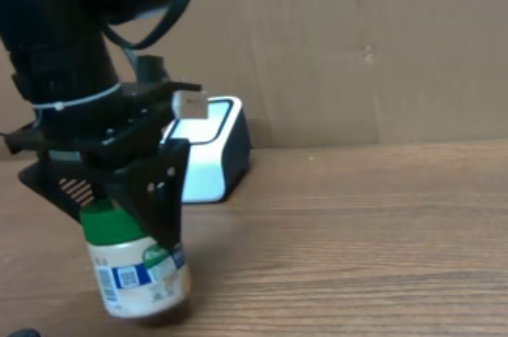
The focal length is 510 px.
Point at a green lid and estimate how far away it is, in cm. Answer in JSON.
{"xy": [111, 228], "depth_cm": 34.4}
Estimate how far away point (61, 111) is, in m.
0.309
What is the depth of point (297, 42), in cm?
62.4
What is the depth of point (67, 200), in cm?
36.5
